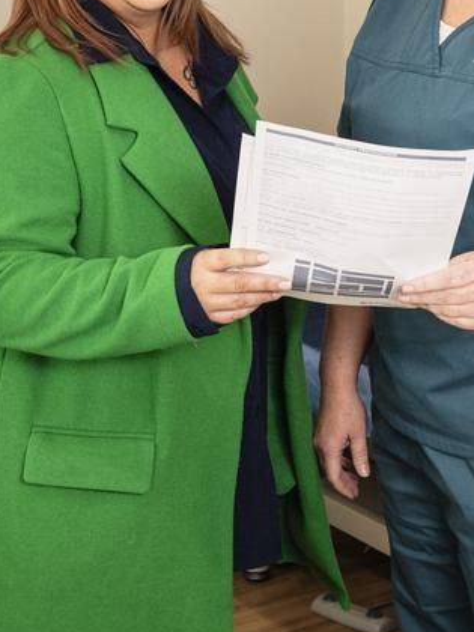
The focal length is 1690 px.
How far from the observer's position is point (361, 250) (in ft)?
4.99

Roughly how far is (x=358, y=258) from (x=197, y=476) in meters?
0.35

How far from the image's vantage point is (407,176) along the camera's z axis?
148 centimetres

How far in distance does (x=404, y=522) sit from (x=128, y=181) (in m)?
0.52

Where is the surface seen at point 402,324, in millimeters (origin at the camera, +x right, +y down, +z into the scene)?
(176, 9, 1788)

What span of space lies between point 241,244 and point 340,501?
70.2 inches

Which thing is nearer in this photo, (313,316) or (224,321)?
(224,321)

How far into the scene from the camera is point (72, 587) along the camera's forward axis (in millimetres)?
1728

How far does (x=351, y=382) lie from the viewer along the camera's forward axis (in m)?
1.97

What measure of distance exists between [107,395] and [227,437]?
0.14 m

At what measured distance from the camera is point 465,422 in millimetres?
1732

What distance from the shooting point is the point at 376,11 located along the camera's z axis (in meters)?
1.84

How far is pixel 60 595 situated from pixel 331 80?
2295 millimetres

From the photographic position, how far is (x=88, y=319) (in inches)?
61.8

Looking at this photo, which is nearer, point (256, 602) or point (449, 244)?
point (449, 244)

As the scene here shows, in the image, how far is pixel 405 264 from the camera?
1535 mm

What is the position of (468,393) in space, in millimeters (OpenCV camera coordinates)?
(238, 80, 1727)

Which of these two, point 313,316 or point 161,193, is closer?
point 161,193

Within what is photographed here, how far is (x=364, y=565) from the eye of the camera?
11.1 feet

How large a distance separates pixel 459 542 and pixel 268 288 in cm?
41

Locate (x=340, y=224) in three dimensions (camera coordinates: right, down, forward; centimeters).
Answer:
(9, -8, 151)
